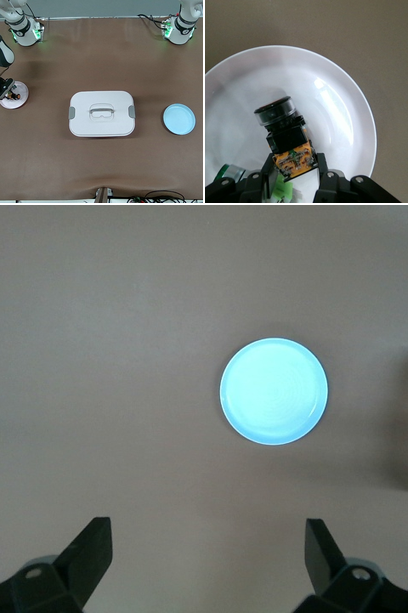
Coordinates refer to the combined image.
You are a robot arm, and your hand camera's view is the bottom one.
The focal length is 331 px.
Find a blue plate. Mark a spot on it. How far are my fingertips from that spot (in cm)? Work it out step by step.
Where the fingertips would meet: pixel (208, 536), depth: about 16.4 cm
Blue plate: pixel (275, 389), depth: about 58.3 cm
Forward = object depth - fingertip depth = 58.3 - 16.4 = 41.9 cm
Right of the fingertips: about 9.2 cm
Down from the fingertips: about -10.2 cm
Total distance = sqrt(forward^2 + right^2 + down^2) = sqrt(41.9^2 + 9.2^2 + (-10.2)^2) = 44.1 cm
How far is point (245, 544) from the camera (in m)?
0.631
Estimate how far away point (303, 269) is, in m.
0.561
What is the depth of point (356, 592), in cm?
9.6
